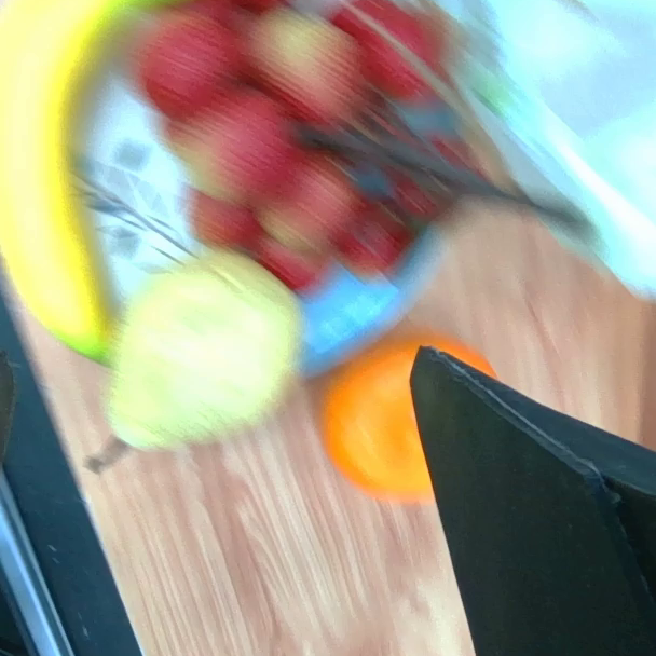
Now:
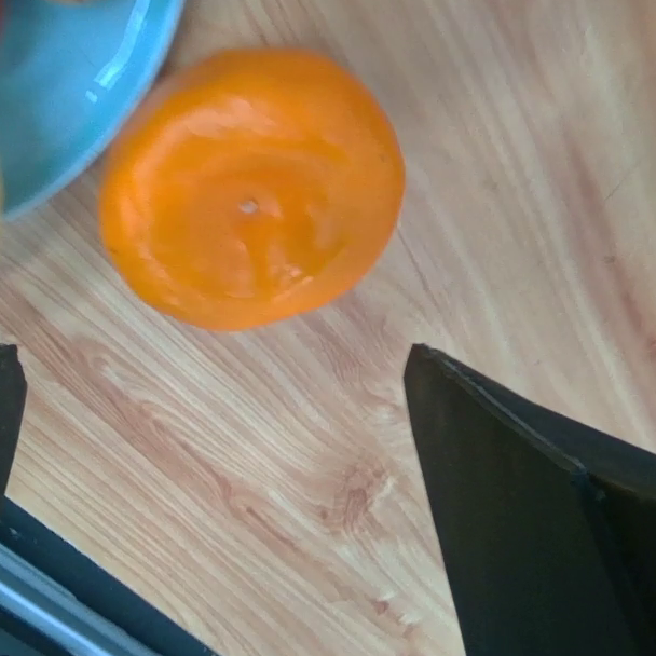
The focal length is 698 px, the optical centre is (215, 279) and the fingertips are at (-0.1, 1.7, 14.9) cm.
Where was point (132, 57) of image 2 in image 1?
[371, 321]
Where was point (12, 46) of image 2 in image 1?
[317, 293]
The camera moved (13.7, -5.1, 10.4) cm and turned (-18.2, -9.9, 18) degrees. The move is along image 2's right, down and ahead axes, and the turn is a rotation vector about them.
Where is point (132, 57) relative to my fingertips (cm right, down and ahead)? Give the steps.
Same point in image 1: (371, 321)
Lens distortion: small
Corrected for the turn = (371, 321) rotated by (18.2, 9.9, -18) degrees = (482, 17)
Shift in x = 482 − 132 = 350 px
Pixels from centre = 482 − 215 = 267 px
Depth = (focal length × move right − pixels from centre × move ahead) ÷ shift = (698 × 13.7 − 267 × 10.4) ÷ 350 = (9562.6 − 2776.8) ÷ 350 = 6785.8 ÷ 350 = 19.4 cm
Right of the camera = (x − centre x) × depth ÷ focal length = (132 − 215) × 19.4 ÷ 698 = -2.3 cm
Down from the camera = (y − centre y) × depth ÷ focal length = (57 − 279) × 19.4 ÷ 698 = -6.2 cm
Offset = (right, down, depth) − fingertips = (-2.3, -6.2, 19.4) − (-0.1, 1.7, 14.9) = (-2.2, -7.9, 4.5) cm
Between the fingers? no
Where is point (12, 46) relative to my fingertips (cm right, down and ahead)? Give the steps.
Same point in image 1: (317, 293)
Lens distortion: small
Corrected for the turn = (317, 293) rotated by (18.2, 9.9, -18) degrees = (415, 7)
Shift in x = 415 − 12 = 403 px
Pixels from centre = 415 − 215 = 200 px
Depth = (focal length × move right − pixels from centre × move ahead) ÷ shift = (698 × 13.7 − 200 × 10.4) ÷ 403 = (9562.6 − 2080) ÷ 403 = 7482.6 ÷ 403 = 18.6 cm
Right of the camera = (x − centre x) × depth ÷ focal length = (12 − 215) × 18.6 ÷ 698 = -5.4 cm
Down from the camera = (y − centre y) × depth ÷ focal length = (46 − 279) × 18.6 ÷ 698 = -6.2 cm
Offset = (right, down, depth) − fingertips = (-5.4, -6.2, 18.6) − (-0.1, 1.7, 14.9) = (-5.3, -7.9, 3.7) cm
Between the fingers? no
